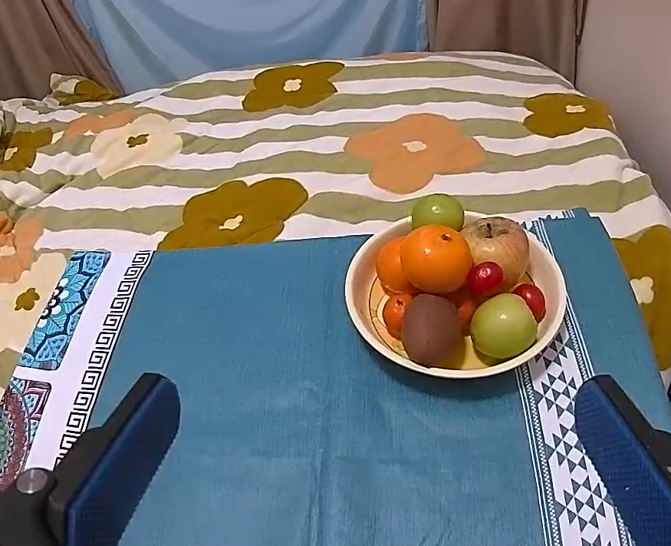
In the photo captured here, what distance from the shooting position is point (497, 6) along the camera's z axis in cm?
128.7

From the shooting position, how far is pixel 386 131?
100.4cm

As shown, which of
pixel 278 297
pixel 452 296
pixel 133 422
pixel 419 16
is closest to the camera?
pixel 133 422

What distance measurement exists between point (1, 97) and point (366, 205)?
1.550 metres

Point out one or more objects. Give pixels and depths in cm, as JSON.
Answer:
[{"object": "orange", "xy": [436, 257], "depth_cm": 36.6}, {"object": "green apple", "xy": [504, 326], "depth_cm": 35.1}, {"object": "kiwi", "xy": [431, 329], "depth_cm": 35.4}, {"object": "bowl", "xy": [554, 306], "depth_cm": 38.3}]

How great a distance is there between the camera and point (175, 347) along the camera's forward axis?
44.1cm

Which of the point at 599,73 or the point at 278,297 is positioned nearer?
the point at 278,297

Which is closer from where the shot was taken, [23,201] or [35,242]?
[35,242]

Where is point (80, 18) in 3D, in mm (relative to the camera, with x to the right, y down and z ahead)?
(-991, -934, 1404)

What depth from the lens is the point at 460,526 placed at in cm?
29.3

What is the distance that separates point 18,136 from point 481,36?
154.0cm

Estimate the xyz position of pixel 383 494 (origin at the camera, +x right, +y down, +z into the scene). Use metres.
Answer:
(0.033, 0.163, 0.319)

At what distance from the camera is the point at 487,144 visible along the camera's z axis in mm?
936

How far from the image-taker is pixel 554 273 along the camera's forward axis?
0.401 metres

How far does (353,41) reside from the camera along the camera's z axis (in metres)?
1.538

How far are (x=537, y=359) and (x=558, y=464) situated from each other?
0.332 feet

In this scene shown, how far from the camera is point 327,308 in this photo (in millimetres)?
451

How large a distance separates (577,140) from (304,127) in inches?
24.28
